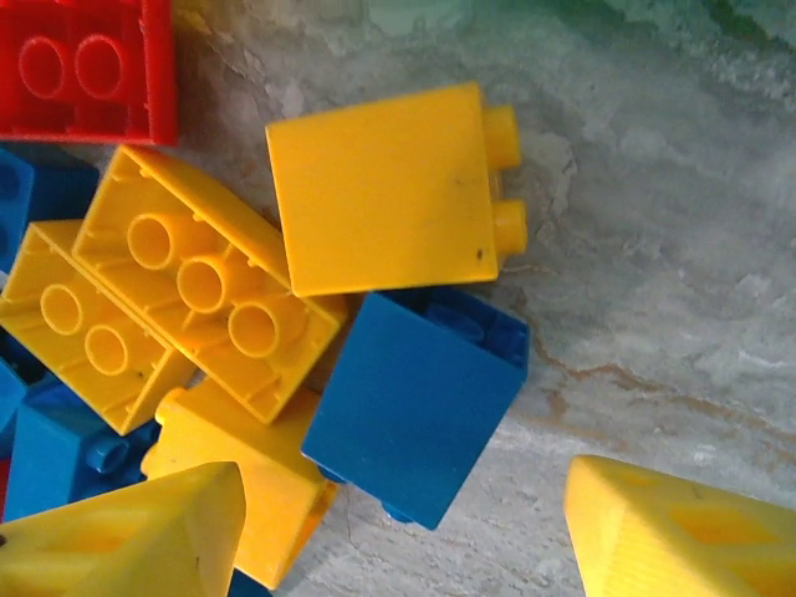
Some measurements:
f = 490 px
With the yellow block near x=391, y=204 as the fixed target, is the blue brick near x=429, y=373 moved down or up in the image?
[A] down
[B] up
[B]
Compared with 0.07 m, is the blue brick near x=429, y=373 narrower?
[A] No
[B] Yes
[B]
